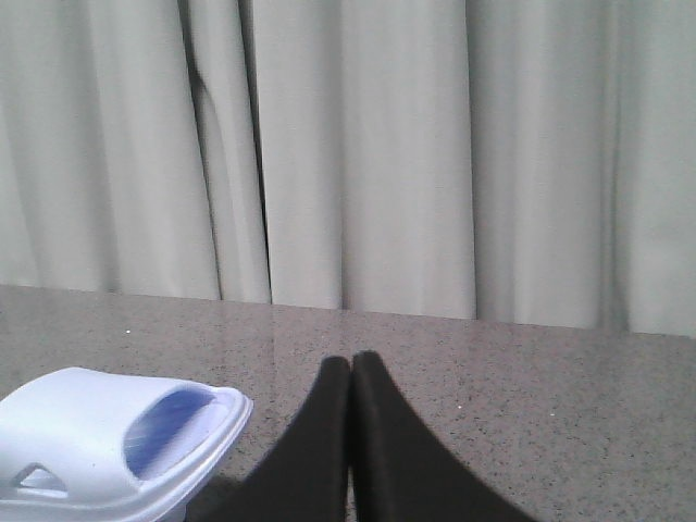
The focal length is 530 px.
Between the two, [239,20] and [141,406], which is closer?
[141,406]

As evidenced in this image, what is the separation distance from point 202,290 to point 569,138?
49.5 cm

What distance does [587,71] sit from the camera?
559 millimetres

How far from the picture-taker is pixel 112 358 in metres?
0.554

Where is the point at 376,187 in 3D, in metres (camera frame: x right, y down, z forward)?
(0.030, -0.076, 0.648)

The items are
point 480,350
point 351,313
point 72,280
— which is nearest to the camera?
point 480,350

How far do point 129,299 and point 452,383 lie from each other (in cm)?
47.1

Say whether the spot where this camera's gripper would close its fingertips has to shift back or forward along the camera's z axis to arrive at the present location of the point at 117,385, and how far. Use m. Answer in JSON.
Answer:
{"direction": "forward", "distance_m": 0.170}

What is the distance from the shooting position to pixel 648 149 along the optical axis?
1.848 ft

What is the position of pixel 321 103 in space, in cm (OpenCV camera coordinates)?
(-3.6, -17.2, 62.9)

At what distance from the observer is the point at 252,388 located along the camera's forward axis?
486 millimetres

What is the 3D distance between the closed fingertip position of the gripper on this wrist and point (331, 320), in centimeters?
53.1

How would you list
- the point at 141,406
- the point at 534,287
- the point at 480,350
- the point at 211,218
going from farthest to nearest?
the point at 211,218 > the point at 534,287 > the point at 480,350 > the point at 141,406

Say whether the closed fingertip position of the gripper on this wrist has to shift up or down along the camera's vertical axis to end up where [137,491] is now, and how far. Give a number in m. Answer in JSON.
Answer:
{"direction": "down", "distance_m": 0.074}

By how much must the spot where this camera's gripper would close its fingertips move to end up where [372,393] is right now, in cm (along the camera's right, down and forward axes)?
(0.3, -0.7, -2.3)

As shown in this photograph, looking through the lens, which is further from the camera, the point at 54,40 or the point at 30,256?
the point at 30,256

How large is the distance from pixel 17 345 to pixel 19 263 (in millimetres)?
252

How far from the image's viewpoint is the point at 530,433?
1.347ft

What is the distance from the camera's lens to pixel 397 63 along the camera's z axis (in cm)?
60.2

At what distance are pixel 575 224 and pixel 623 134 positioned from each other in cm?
10.6

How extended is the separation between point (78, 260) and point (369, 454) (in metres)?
0.794

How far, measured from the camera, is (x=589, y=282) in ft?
1.984

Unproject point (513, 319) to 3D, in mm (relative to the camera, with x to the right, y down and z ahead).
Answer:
(192, 83, 635)

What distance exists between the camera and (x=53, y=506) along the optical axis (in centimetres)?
24.4

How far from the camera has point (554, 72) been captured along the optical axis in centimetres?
55.8

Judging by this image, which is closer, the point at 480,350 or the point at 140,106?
the point at 480,350

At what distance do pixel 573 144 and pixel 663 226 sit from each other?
0.130 m
